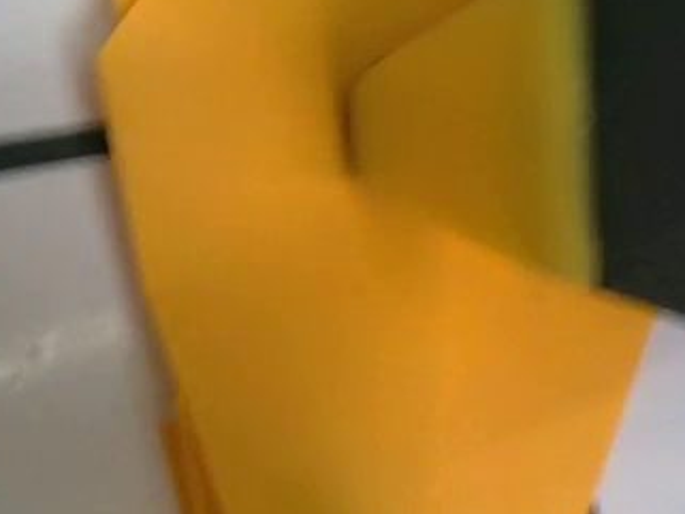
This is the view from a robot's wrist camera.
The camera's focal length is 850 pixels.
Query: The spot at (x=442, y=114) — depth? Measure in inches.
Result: roughly 3.9 in
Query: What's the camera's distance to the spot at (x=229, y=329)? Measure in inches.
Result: roughly 4.1 in
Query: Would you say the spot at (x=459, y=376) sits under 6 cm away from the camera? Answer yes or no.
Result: no
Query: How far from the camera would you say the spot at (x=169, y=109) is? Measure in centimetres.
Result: roughly 10.3 cm
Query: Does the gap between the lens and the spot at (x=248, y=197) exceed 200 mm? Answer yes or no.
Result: no
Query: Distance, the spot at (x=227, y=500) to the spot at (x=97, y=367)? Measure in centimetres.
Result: roughly 2.2 cm
